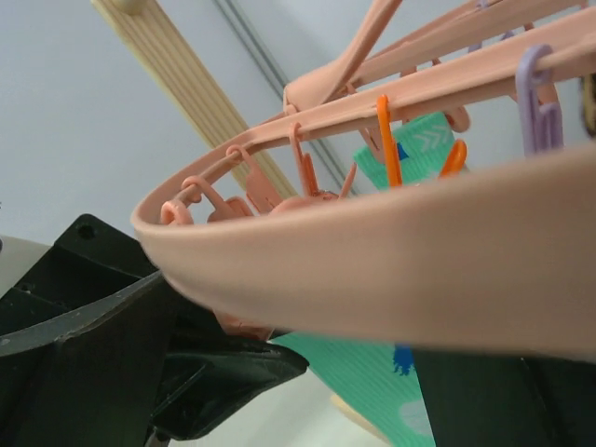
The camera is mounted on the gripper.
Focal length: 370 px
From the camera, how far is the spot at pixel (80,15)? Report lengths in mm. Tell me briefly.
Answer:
The spot at pixel (80,15) appears at a camera distance of 614 mm.
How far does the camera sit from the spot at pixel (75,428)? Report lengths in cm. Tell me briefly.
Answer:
The distance from the camera to the spot at pixel (75,428) is 7.9 cm.
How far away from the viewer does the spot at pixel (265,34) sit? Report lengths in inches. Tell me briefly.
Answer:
The camera is separated from the spot at pixel (265,34) by 27.6 in.
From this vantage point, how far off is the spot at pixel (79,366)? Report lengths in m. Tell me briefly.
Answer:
The spot at pixel (79,366) sits 0.079 m from the camera.
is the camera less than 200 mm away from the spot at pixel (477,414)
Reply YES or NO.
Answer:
YES
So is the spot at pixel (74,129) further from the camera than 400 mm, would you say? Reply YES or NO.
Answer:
YES
